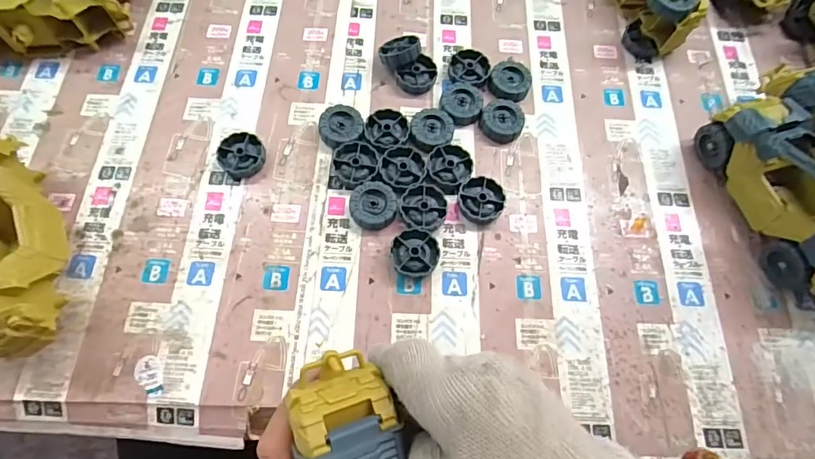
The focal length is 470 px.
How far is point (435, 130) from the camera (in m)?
0.404
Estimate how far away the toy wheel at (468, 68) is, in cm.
43.9
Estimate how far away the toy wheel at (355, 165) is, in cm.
39.4
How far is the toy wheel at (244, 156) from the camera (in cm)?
39.7
